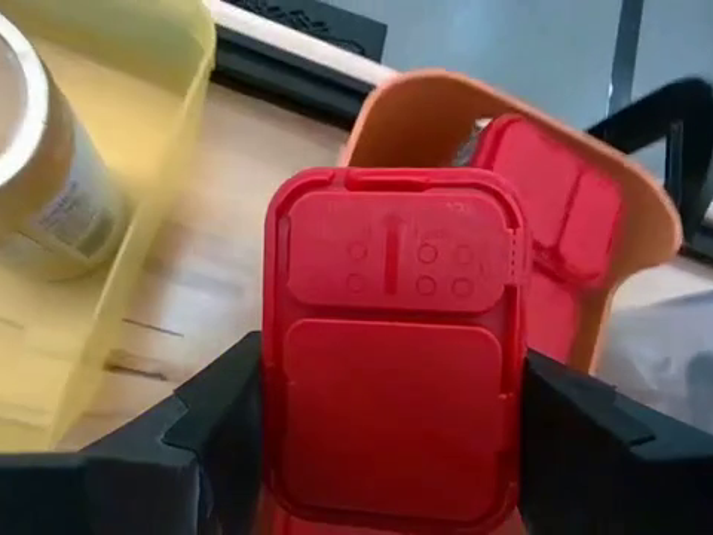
How far apart, point to point, are the surface at x=198, y=488 and the held red tin at x=392, y=370?
A: 8 millimeters
B: 36 millimeters
C: 4 millimeters
D: 17 millimeters

B

Can you tell if the held red tin at x=392, y=370 is more than 200 millimeters away from the camera?
A: Yes
B: No

B

Give the depth of the surface at x=116, y=82 relative to the camera.
A: 384 millimeters
B: 231 millimeters

B

